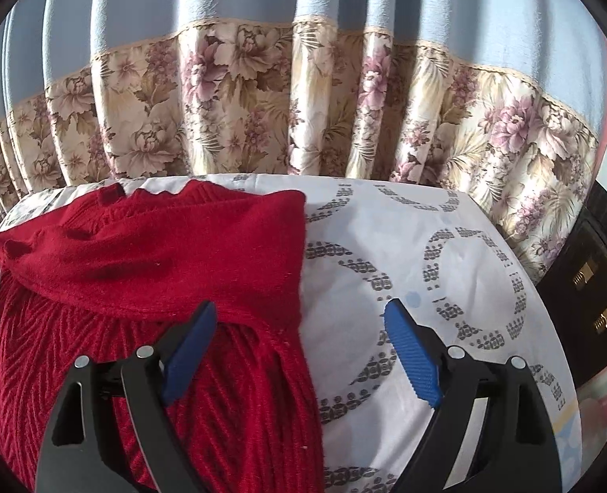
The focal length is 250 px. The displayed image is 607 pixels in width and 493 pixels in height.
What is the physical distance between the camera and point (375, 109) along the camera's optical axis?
1.200 feet

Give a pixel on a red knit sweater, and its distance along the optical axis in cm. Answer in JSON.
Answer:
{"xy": [147, 262], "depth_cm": 17.7}

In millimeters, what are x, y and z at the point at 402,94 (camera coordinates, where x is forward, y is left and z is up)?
(387, -196, 297)

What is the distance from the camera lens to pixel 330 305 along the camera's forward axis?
0.197 m

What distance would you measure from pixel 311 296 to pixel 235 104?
38.6cm

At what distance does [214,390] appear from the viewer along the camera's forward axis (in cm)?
13.1

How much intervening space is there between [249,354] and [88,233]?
9.10 inches

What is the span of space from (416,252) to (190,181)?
0.924 ft

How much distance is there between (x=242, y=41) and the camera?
324mm

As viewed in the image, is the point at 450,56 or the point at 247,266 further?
the point at 450,56

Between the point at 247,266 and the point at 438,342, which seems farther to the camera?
the point at 247,266

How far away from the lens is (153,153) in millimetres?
464

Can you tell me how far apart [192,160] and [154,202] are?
0.270 m

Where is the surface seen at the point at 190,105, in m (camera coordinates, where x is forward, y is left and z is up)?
(0.353, 0.201, 0.250)

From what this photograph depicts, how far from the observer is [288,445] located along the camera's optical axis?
3.95 inches

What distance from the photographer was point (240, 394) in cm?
13.3

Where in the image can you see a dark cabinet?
[592, 282]

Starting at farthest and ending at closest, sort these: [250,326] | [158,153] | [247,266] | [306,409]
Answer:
1. [158,153]
2. [247,266]
3. [250,326]
4. [306,409]

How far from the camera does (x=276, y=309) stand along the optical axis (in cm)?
16.0
